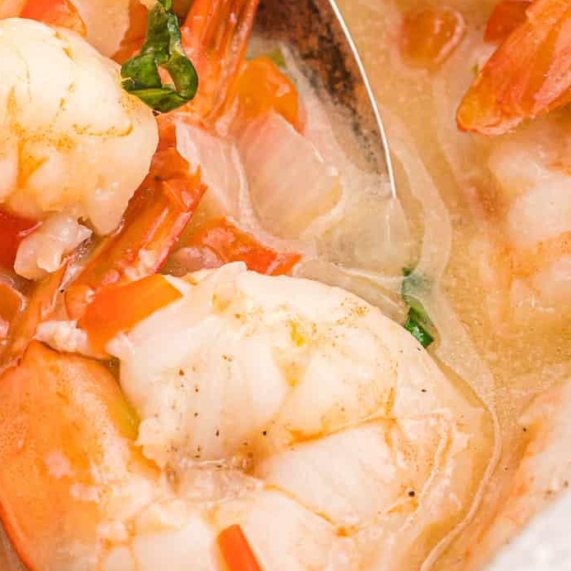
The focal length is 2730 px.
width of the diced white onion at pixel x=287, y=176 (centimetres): 0.8
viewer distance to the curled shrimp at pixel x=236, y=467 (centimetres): 25.0
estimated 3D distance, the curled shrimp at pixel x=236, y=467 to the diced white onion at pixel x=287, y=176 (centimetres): 3.7
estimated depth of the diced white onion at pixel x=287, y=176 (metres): 0.276
